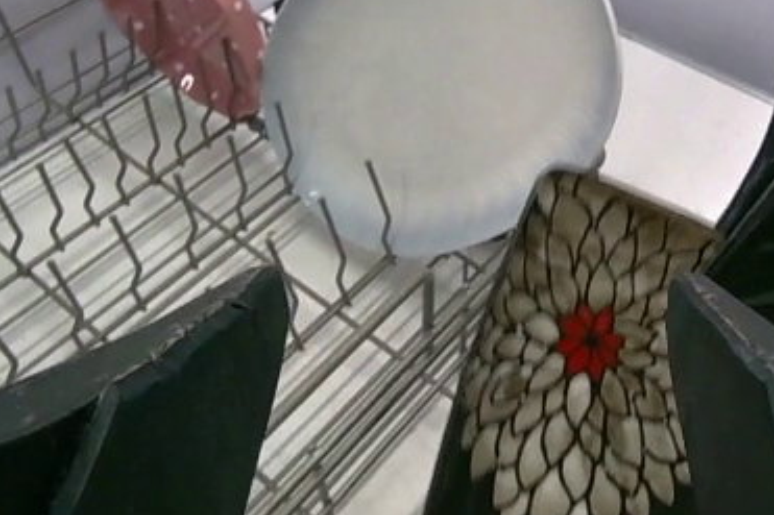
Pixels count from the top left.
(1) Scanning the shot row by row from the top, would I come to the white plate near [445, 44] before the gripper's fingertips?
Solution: yes
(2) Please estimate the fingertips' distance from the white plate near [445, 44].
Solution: 35.3 centimetres
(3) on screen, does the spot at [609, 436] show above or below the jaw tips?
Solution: below
